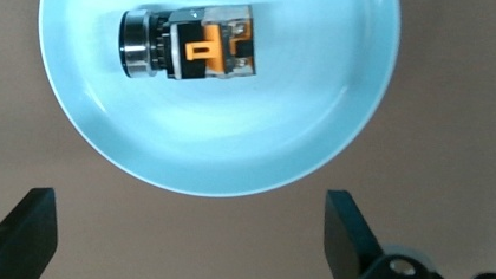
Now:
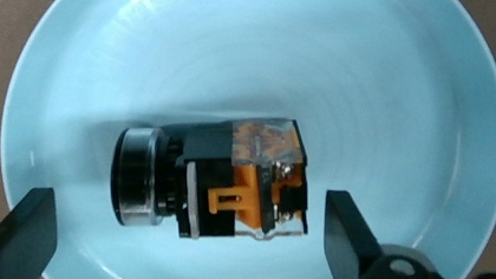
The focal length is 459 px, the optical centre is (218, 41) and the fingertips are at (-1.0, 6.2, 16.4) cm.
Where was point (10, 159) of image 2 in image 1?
[46, 35]
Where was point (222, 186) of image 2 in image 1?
[196, 40]
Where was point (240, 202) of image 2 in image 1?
[208, 52]
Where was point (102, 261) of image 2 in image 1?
[114, 115]
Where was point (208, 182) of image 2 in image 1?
[186, 38]
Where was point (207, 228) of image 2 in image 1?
[186, 72]
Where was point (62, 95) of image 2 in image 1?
out of view
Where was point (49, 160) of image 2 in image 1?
[74, 39]
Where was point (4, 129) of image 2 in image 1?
[42, 13]
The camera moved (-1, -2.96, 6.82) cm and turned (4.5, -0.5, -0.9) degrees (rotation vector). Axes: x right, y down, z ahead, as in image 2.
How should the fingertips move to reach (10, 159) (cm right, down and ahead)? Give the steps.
Same point in image 1: (46, 35)
Lens distortion: small
Corrected for the turn = (46, 35) rotated by (-4.5, 0.5, 0.9) degrees = (50, 68)
Parallax in y = 68 - 159 = -91 px
Pixels from centre = 68 - 41 = 27 px
Depth = (focal length * move down - pixels from centre * move ahead) / parallax = (459 * (-2.96) - 27 * 6.82) / (-91) = (-1358.64 - 184.14) / (-91) = -1542.78 / (-91) = 17.0 cm
Right of the camera = (x - centre x) * depth / focal length = (10 - 218) * 17.0 / 459 = -7.7 cm
Down from the camera = (y - centre y) * depth / focal length = (159 - 41) * 17.0 / 459 = 4.4 cm
Offset = (right, down, depth) - fingertips = (-7.7, 4.4, 17.0) - (-1.0, 6.2, 16.4) = (-6.7, -1.8, 0.6) cm
If I closed now, would that point be between the fingertips? no
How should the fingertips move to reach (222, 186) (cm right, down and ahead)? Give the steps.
Same point in image 1: (196, 40)
Lens distortion: small
Corrected for the turn = (196, 40) rotated by (-4.5, 0.5, 0.9) degrees = (200, 76)
Parallax in y = 76 - 186 = -110 px
Pixels from centre = 76 - 41 = 35 px
Depth = (focal length * move down - pixels from centre * move ahead) / parallax = (459 * (-2.96) - 35 * 6.82) / (-110) = (-1358.64 - 238.7) / (-110) = -1597.34 / (-110) = 14.5 cm
Right of the camera = (x - centre x) * depth / focal length = (222 - 218) * 14.5 / 459 = 0.1 cm
Down from the camera = (y - centre y) * depth / focal length = (186 - 41) * 14.5 / 459 = 4.6 cm
Offset = (right, down, depth) - fingertips = (0.1, 4.6, 14.5) - (-1.0, 6.2, 16.4) = (1.1, -1.6, -1.9) cm
If I closed now, would that point be between the fingertips? maybe
